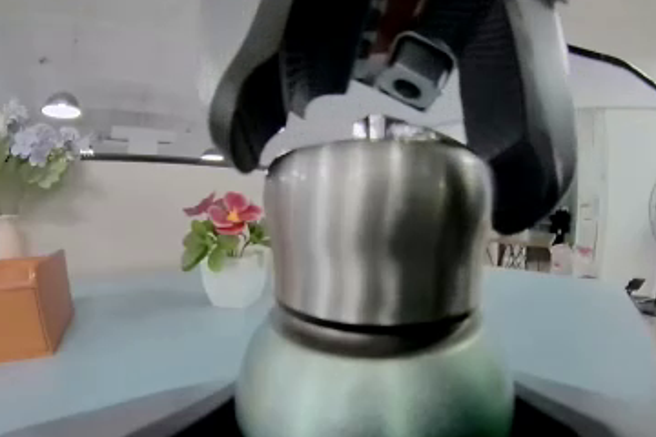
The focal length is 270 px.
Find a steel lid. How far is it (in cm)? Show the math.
Location: (376, 232)
Opposite edges: (371, 136), (396, 328)
Apparent span = √((396 − 371)² + (328 − 136)²) = 194 px
Actual span ≈ 4.7 cm
Distance = focal length × actual span / apparent span = 270 × 4.7 / 194 = 6.5 cm
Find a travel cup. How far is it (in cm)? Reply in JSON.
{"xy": [372, 396], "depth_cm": 6.4}
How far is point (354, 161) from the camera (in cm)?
6.0
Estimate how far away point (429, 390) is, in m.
0.07
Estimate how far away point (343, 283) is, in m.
0.07
